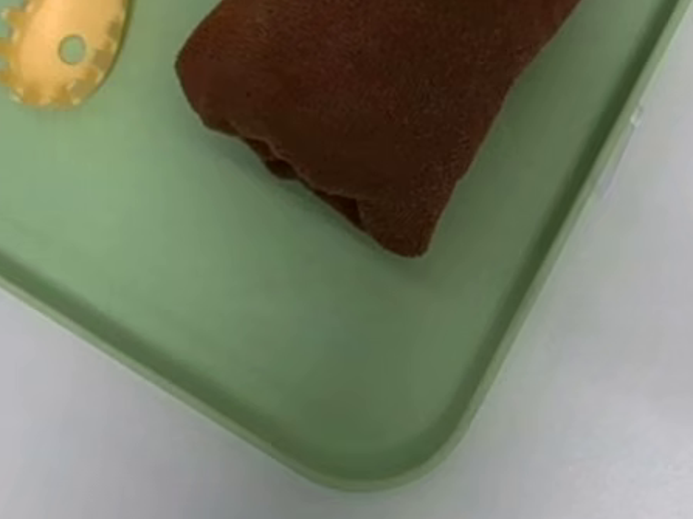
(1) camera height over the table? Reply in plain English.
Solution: The camera is at 30.5 cm.
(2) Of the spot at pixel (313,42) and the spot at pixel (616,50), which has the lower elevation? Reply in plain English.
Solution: It's the spot at pixel (616,50).
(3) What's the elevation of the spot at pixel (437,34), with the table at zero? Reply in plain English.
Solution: It's 5.9 cm up.
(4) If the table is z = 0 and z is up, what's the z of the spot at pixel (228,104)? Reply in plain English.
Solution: It's 4.9 cm up.
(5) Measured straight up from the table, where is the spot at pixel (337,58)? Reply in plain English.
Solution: Its height is 6.3 cm.
